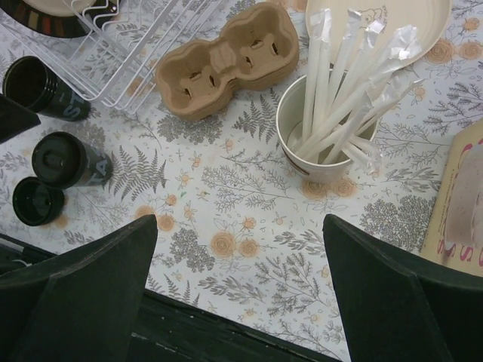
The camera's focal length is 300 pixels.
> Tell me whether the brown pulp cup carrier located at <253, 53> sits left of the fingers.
no
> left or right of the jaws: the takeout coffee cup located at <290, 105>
right
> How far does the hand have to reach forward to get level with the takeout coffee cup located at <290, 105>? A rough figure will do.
23 cm
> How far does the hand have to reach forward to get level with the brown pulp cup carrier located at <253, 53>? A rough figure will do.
37 cm
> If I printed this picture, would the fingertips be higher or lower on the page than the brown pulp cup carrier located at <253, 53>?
lower
